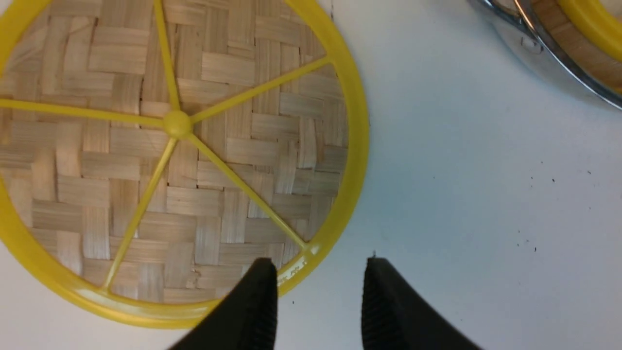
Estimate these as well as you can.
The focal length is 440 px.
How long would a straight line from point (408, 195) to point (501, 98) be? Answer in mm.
96mm

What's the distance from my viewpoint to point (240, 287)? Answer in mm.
96mm

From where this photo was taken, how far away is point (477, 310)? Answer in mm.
302mm

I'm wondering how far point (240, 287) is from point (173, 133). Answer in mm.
160mm

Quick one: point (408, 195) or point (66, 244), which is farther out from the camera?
Point (408, 195)

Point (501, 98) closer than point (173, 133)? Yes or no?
No

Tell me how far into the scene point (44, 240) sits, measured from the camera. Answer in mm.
240mm

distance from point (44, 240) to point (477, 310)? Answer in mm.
271mm

